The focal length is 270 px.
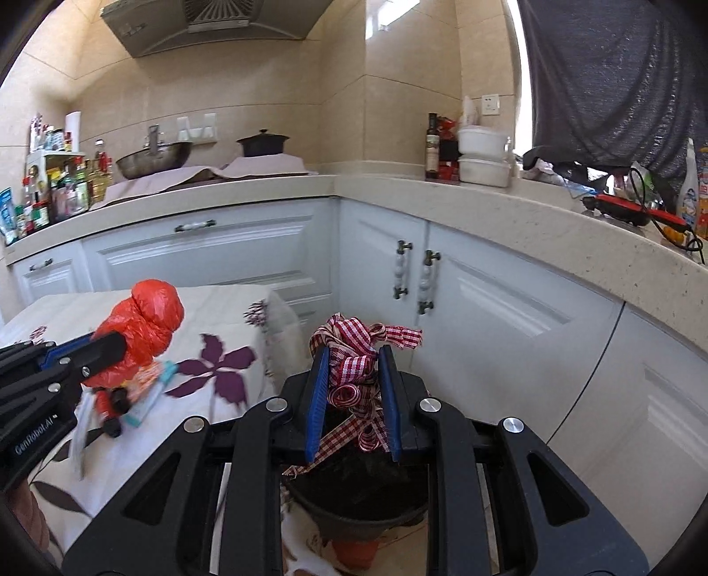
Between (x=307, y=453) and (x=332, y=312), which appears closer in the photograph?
(x=307, y=453)

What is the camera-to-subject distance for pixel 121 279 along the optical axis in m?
0.569

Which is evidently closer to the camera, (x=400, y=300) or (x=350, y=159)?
(x=400, y=300)

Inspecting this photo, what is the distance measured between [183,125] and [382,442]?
1272mm

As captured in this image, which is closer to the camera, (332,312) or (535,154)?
(535,154)

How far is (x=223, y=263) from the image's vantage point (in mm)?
703

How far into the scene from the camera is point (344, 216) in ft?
2.524

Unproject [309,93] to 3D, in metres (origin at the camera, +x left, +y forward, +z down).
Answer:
(0.220, 1.069, -0.929)

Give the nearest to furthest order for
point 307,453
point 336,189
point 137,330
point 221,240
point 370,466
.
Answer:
point 307,453, point 137,330, point 370,466, point 221,240, point 336,189

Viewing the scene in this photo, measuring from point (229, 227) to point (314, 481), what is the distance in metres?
0.643

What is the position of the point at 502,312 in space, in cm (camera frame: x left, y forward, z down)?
(-20.3, 33.7, 3.7)

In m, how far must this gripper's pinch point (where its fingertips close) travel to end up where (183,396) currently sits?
0.204

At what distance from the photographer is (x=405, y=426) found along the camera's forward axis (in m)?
0.070

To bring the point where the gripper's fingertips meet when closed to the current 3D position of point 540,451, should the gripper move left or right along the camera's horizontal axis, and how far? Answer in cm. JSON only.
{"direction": "right", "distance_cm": 4.8}

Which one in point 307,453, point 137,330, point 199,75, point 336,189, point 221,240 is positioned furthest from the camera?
point 199,75

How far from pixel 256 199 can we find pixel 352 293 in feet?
1.258

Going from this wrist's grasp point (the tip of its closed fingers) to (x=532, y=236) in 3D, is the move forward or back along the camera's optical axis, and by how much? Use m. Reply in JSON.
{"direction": "forward", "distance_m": 0.117}

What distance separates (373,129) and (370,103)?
0.093m

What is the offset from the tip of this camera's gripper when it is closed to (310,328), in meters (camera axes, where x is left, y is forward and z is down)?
(0.153, 0.787, 0.108)

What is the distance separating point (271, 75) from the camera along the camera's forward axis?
3.136ft

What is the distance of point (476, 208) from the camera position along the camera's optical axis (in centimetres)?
31.4

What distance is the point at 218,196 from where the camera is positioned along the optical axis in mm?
614

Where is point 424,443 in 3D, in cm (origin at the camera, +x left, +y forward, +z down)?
(-1.9, 6.3, 4.3)

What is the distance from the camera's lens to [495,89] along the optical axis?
0.714 m

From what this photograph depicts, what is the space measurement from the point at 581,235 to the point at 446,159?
0.746 m

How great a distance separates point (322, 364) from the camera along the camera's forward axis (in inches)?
4.07

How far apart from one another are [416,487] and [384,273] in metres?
0.458
